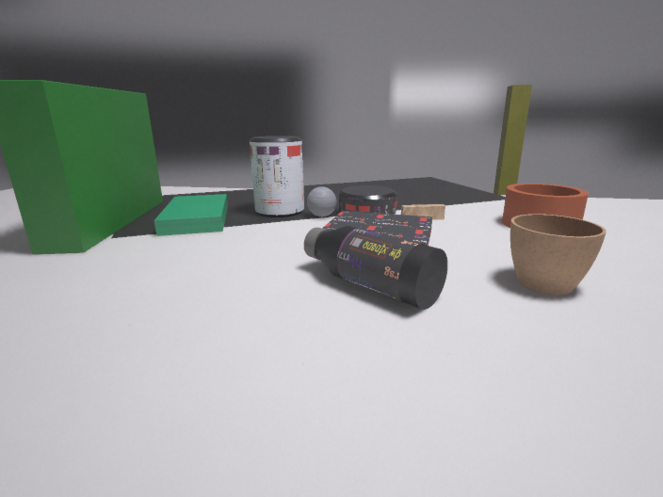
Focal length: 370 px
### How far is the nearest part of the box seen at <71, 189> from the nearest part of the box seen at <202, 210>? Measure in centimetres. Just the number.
3.9

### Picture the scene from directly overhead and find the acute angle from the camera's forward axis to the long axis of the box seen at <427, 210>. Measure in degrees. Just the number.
85

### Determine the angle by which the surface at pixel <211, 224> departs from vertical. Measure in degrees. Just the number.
0

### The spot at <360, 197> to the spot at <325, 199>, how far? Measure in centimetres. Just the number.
4.8

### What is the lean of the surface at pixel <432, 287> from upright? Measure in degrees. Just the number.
0

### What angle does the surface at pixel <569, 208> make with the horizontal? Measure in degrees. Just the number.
90

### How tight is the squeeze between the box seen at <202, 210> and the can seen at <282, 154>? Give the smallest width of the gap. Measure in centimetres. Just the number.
4.2

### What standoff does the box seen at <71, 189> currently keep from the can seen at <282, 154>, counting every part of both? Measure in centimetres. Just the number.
16.6

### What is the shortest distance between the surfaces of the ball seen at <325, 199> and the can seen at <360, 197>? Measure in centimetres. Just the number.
0.5

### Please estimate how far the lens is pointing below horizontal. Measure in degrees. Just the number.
20

